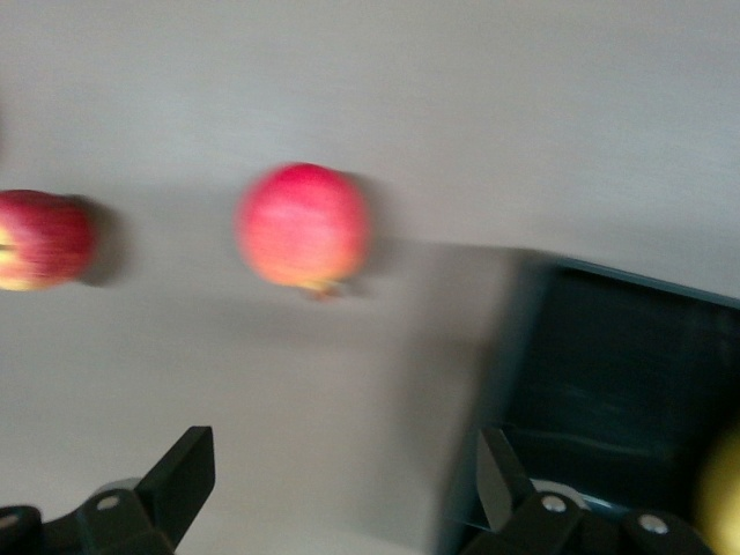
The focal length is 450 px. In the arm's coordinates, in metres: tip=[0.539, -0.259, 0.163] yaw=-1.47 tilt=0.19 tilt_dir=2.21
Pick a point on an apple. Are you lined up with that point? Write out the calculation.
Apple: pixel (42, 236)
Where the gripper would land: (396, 325)
Offset right in the image ≈ -0.232 m
Offset up in the image ≈ 0.072 m
Image right, in the arm's axes = (cos(yaw), sin(yaw)) = (cos(-1.47), sin(-1.47)) = (0.101, -0.995)
Image up, in the arm's axes = (-sin(yaw), cos(yaw)) = (0.995, 0.101)
Move = offset right × image right + offset up × image up = -0.232 × (0.101, -0.995) + 0.072 × (0.995, 0.101) = (0.048, 0.238) m
New position = tip + move = (0.539, -0.259) + (0.048, 0.238) = (0.587, -0.021) m
Length of the move = √(0.048² + 0.238²) = 0.243 m
Lined up (within 0.02 m)? 0.243 ≥ 0.02, so no
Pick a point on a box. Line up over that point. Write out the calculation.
Box: pixel (613, 371)
Where the gripper would land: (396, 325)
Offset right in the image ≈ 0.150 m
Offset up in the image ≈ -0.028 m
Image right, in the arm's axes = (cos(yaw), sin(yaw)) = (cos(-1.47), sin(-1.47)) = (0.101, -0.995)
Image up, in the arm's axes = (-sin(yaw), cos(yaw)) = (0.995, 0.101)
Move = offset right × image right + offset up × image up = 0.150 × (0.101, -0.995) + (-0.028) × (0.995, 0.101) = (-0.013, -0.152) m
New position = tip + move = (0.539, -0.259) + (-0.013, -0.152) = (0.526, -0.411) m
Length of the move = √((-0.013)² + (-0.152)²) = 0.153 m
Lined up already (within 0.02 m)? 0.153 ≥ 0.02, so no
